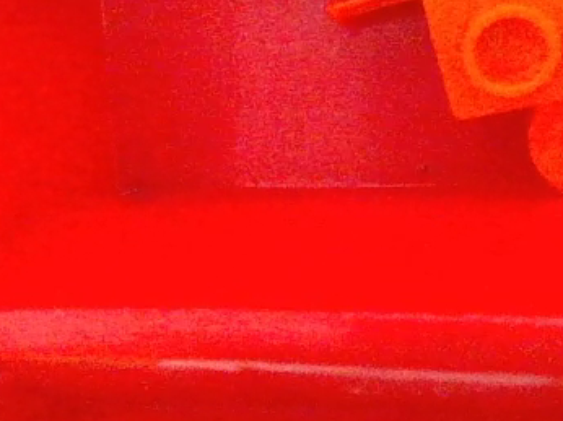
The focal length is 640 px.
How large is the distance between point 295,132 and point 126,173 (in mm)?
28

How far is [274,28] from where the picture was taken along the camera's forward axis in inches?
3.65

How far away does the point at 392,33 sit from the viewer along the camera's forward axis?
88 millimetres

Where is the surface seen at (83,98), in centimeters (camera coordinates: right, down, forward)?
(-2.9, -1.7, 9.5)

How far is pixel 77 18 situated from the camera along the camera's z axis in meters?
0.095

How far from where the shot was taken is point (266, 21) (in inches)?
3.66

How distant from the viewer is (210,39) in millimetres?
96

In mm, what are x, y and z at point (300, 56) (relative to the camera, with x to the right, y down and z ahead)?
(3, -22, 92)

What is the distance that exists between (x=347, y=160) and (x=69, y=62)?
43mm

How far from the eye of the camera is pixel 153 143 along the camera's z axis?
0.331ft

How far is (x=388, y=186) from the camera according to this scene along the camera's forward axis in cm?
9.2

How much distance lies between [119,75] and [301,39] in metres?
0.030

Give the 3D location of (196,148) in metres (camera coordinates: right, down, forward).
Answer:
(-0.013, -0.010, 0.099)

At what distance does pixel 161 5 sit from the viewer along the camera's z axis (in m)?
0.097

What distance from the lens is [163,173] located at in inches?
3.98
